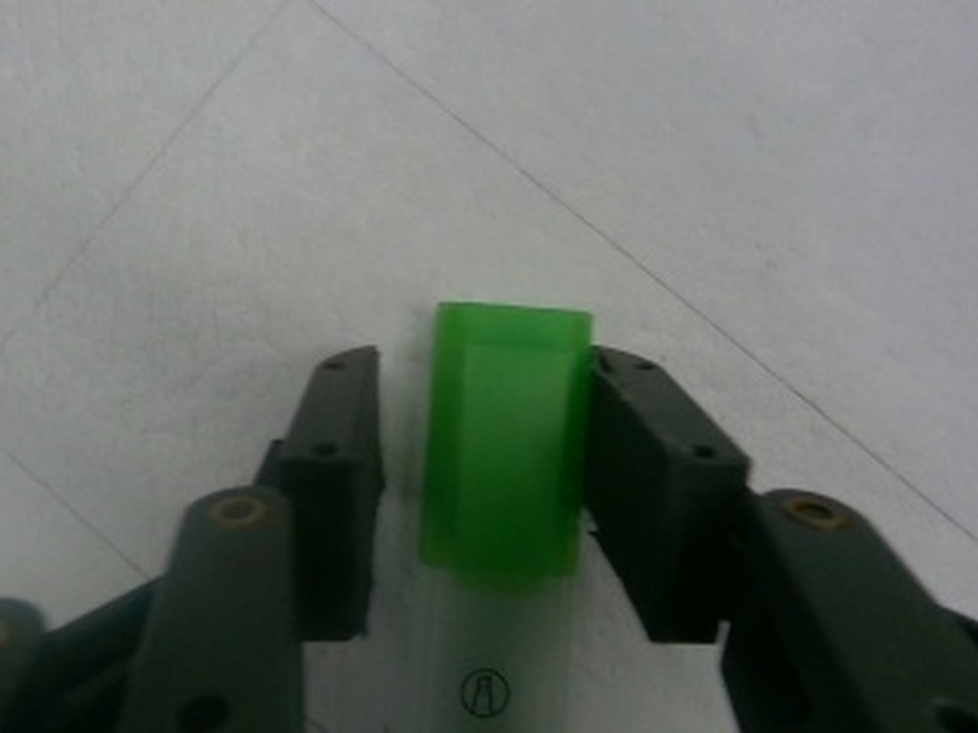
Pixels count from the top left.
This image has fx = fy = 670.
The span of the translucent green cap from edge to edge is 0.020 meters.
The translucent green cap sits 0.086 meters from the camera.
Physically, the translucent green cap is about 0.035 meters in length.
